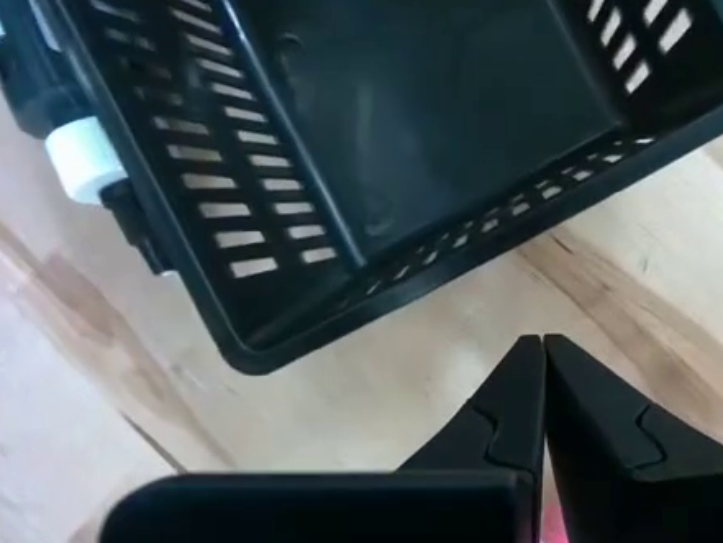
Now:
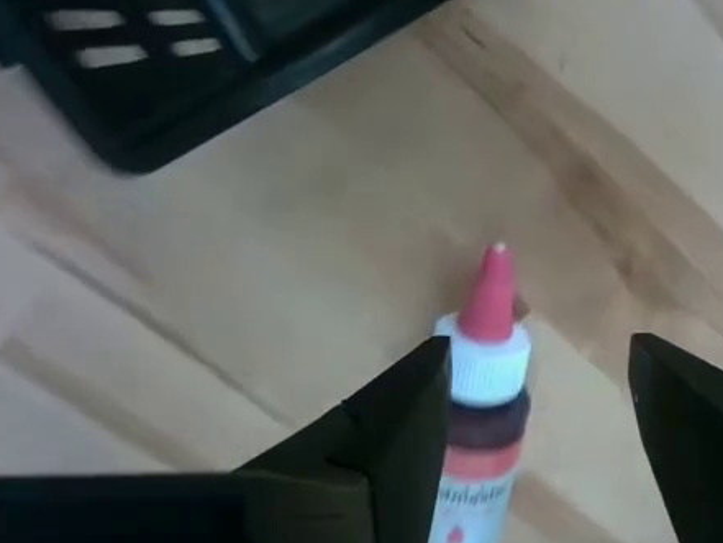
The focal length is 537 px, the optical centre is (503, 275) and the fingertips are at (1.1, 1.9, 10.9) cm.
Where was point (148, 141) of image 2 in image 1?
[275, 345]
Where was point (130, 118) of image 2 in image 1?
[260, 325]
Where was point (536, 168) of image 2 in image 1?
[621, 361]
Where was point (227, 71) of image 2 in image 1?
[343, 275]
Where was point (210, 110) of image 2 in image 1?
[332, 317]
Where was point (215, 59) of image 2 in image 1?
[334, 265]
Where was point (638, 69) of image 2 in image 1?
[719, 271]
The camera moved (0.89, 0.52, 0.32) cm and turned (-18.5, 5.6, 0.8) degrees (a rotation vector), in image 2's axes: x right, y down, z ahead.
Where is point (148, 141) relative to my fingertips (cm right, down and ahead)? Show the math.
In image 1: (275, 345)
Lens distortion: small
Corrected for the turn = (275, 345) rotated by (18.5, -5.6, -0.8) degrees = (207, 173)
Shift in x = 207 − 148 = 59 px
Pixels from centre = 207 − 503 = -296 px
Depth = (focal length × move right − pixels from centre × move ahead) / shift = (537 × 0.89 − (-296) × 0.32) / 59 = (477.93 − (-94.72)) / 59 = 572.65 / 59 = 9.7 cm
Right of the camera = (x − centre x) × depth / focal length = (148 − 503) × 9.7 / 537 = -6.4 cm
Down from the camera = (y − centre y) × depth / focal length = (141 − 275) × 9.7 / 537 = -2.4 cm
From the fingertips = (right, down, depth) − fingertips = (-6.4, -2.4, 9.7) − (1.1, 1.9, 10.9) = (-7.5, -4.3, -1.2) cm
If I closed now, would that point be between the fingertips? no
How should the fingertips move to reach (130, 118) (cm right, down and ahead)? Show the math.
In image 1: (260, 325)
Lens distortion: small
Corrected for the turn = (260, 325) rotated by (18.5, -5.6, -0.8) degrees = (186, 151)
Shift in x = 186 − 130 = 56 px
Pixels from centre = 186 − 503 = -317 px
Depth = (focal length × move right − pixels from centre × move ahead) / shift = (537 × 0.89 − (-317) × 0.32) / 56 = (477.93 − (-101.44)) / 56 = 579.37 / 56 = 10.3 cm
Right of the camera = (x − centre x) × depth / focal length = (130 − 503) × 10.3 / 537 = -7.2 cm
Down from the camera = (y − centre y) × depth / focal length = (118 − 275) × 10.3 / 537 = -3.0 cm
From the fingertips = (right, down, depth) − fingertips = (-7.2, -3.0, 10.3) − (1.1, 1.9, 10.9) = (-8.3, -4.9, -0.6) cm
If I closed now, would that point be between the fingertips? no
